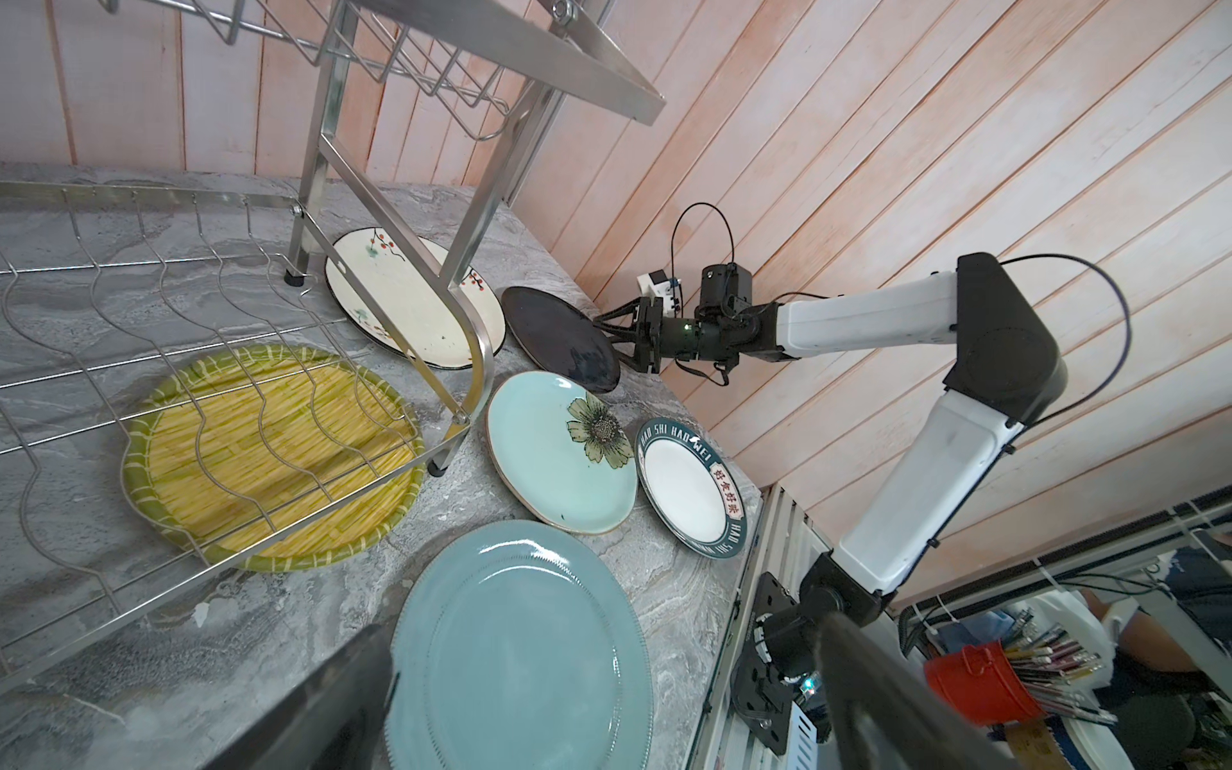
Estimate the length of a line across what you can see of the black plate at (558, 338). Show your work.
Actual size: about 20.0 cm
Opposite edges: (500, 302), (619, 375)
Size in the image = sqrt((619 - 500)^2 + (375 - 302)^2) = 140 px
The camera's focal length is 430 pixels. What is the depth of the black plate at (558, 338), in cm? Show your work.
Depth = focal length * actual size / size in the image = 430 * 20.0 / 140 = 61.4 cm
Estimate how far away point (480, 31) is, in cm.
12.3
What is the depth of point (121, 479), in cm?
27.0
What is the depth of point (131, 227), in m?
0.36
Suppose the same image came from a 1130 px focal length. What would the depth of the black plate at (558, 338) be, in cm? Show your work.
Depth = focal length * actual size / size in the image = 1130 * 20.0 / 140 = 161.4 cm
